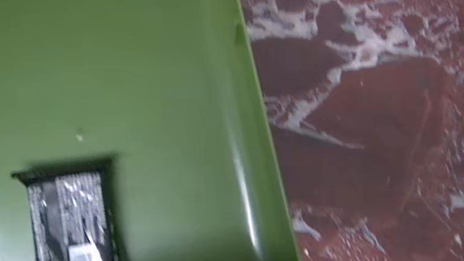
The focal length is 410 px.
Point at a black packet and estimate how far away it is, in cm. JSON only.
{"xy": [76, 246], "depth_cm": 21.5}
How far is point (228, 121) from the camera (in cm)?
22.4
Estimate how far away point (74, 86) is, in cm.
23.4
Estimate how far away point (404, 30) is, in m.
0.299
